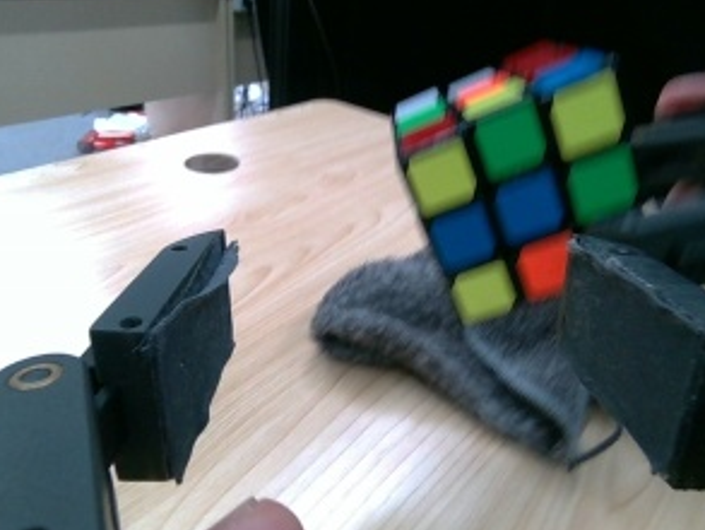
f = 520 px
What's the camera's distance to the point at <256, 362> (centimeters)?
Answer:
About 26.3 cm.
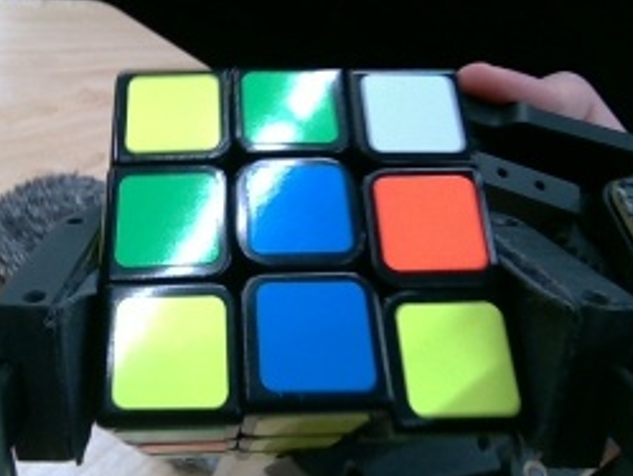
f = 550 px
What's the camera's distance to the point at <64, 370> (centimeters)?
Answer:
About 7.1 cm.
